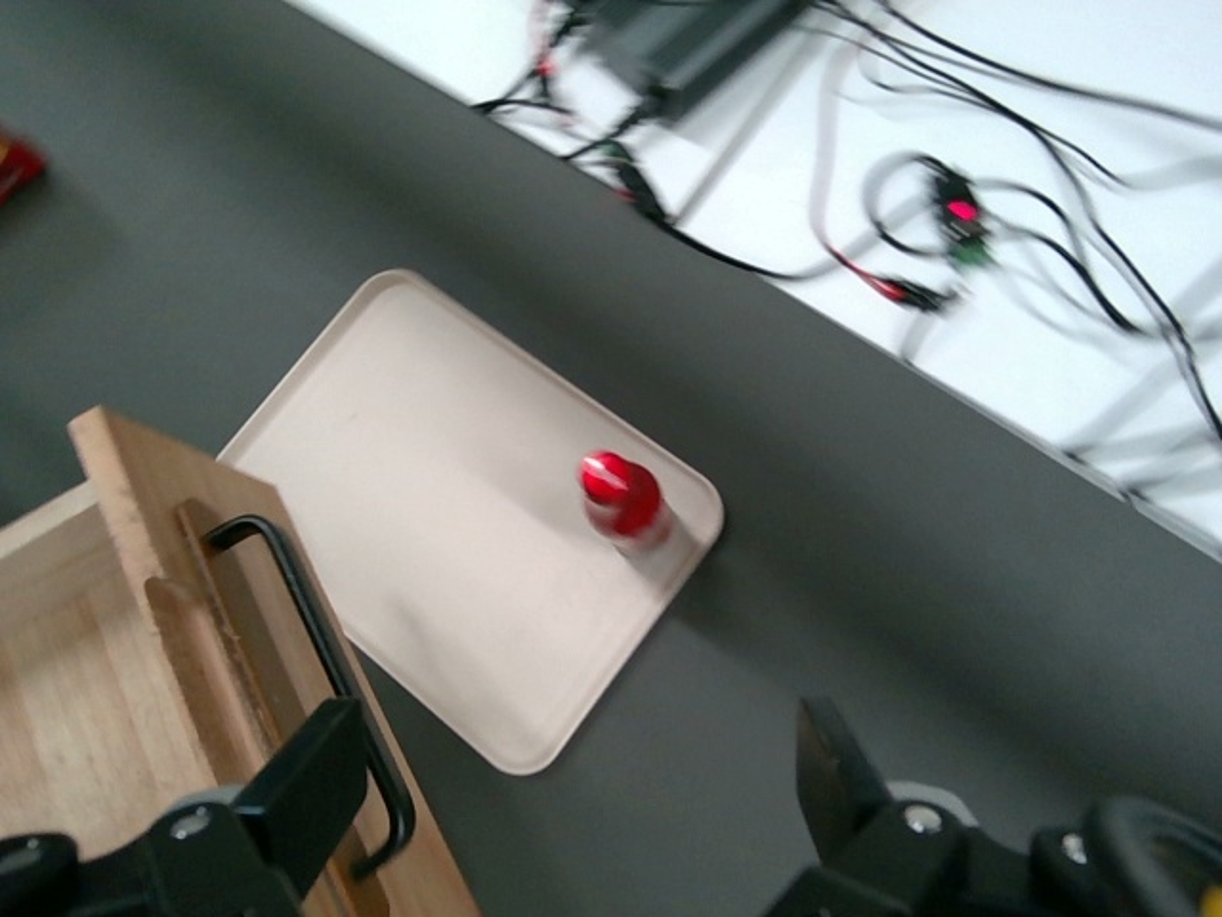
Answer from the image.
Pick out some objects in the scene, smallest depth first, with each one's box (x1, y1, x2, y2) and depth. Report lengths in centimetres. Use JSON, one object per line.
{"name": "wooden drawer", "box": [0, 409, 477, 917], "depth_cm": 32.9}
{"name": "red bottle", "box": [579, 451, 670, 552], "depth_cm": 43.1}
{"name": "beige tray", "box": [221, 271, 722, 774], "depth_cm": 62.0}
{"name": "dark gray electronic box", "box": [588, 0, 810, 120], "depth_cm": 64.9}

